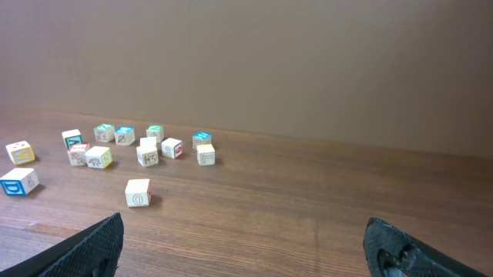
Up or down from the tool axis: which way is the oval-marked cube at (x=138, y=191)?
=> down
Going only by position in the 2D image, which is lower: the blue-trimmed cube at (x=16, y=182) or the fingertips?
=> the fingertips
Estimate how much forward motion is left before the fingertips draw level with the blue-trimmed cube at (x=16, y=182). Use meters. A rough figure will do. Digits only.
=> 0.23
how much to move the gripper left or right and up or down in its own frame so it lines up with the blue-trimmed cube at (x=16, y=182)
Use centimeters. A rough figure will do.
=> left by 34, down by 14
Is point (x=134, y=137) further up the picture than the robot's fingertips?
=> yes
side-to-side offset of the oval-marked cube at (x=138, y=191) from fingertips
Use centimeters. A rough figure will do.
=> left by 15
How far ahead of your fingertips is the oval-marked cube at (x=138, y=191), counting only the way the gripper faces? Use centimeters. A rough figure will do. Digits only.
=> 22
